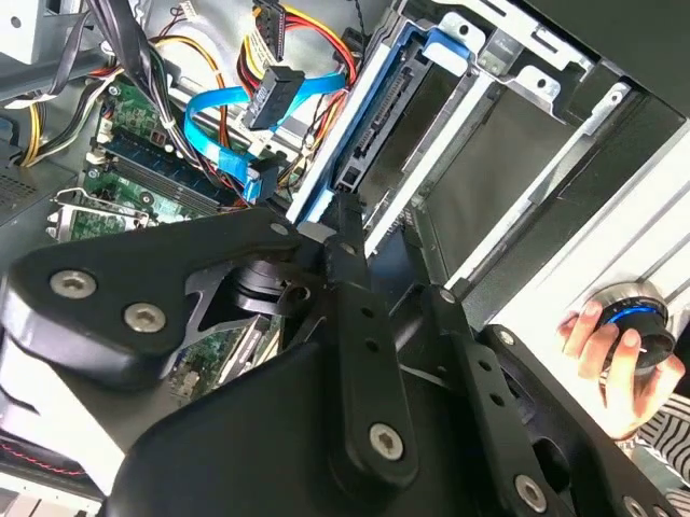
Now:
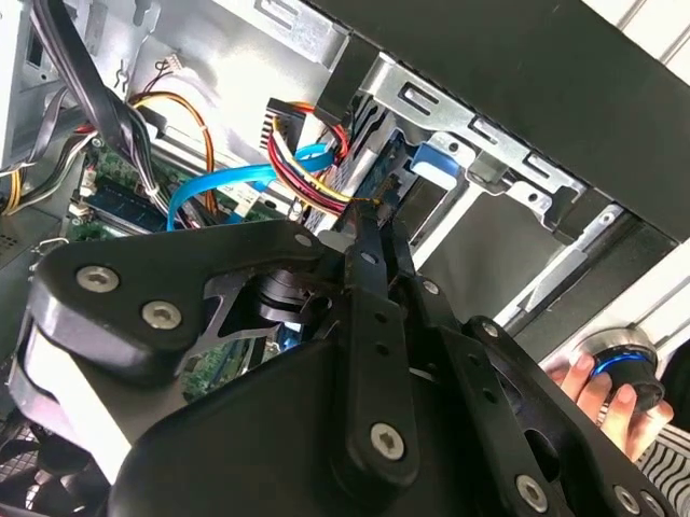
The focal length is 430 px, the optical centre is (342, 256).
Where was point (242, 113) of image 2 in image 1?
hidden
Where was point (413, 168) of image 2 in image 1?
[425, 52]
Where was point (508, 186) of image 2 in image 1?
[517, 73]
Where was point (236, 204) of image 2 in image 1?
[250, 142]
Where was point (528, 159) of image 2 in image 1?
[537, 33]
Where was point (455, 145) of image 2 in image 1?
[465, 28]
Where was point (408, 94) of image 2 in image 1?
out of view
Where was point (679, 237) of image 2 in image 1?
[687, 112]
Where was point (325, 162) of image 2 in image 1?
[336, 83]
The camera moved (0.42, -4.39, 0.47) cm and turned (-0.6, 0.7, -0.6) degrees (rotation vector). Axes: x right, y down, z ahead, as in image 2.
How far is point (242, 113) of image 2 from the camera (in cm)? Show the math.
Match in image 1: hidden, so can't triangulate
Depth by eye ≈ 29.5 cm
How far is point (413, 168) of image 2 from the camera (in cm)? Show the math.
Match in image 1: (425, 52)
Lens distortion: small
With the camera's turn undone = (425, 52) rotated by (0.6, -0.7, 0.6) degrees = (422, 48)
Parallax in y = 48 - 168 = -120 px
Pixels from centre = 48 - 256 = -208 px
Depth = (focal length × move down - pixels from centre × move ahead) / parallax = (430 × (-4.39) - (-208) × 0.47) / (-120) = (-1887.7 - (-97.76)) / (-120) = -1789.94 / (-120) = 14.9 cm
